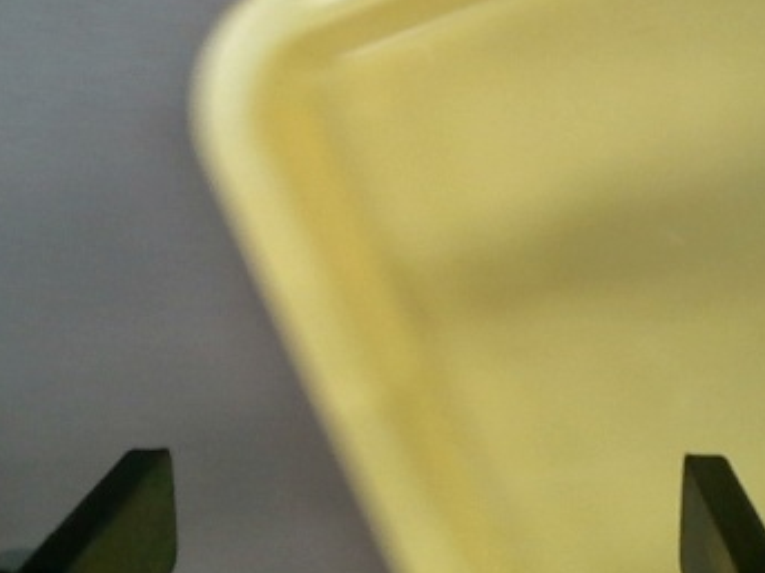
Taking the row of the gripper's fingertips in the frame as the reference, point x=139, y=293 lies above it.
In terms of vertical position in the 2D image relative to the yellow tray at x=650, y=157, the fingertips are further down.
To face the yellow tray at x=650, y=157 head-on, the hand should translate 5.6 centimetres to the right and 5.0 centimetres up.
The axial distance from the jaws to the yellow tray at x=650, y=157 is 9.1 centimetres.
